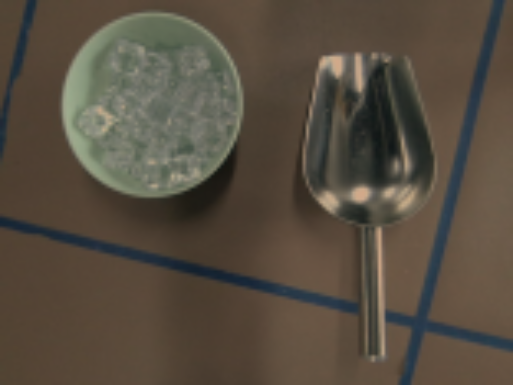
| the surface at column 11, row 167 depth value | 33.9 centimeters. |
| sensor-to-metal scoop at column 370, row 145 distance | 29.1 centimeters. |
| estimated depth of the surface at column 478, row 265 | 31.1 centimeters. |
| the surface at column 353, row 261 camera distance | 31.8 centimeters. |
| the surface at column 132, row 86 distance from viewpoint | 29.5 centimeters. |
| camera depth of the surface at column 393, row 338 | 31.7 centimeters. |
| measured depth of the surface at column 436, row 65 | 31.2 centimeters. |
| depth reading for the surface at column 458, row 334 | 31.3 centimeters. |
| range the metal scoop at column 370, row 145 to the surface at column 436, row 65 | 9.5 centimeters. |
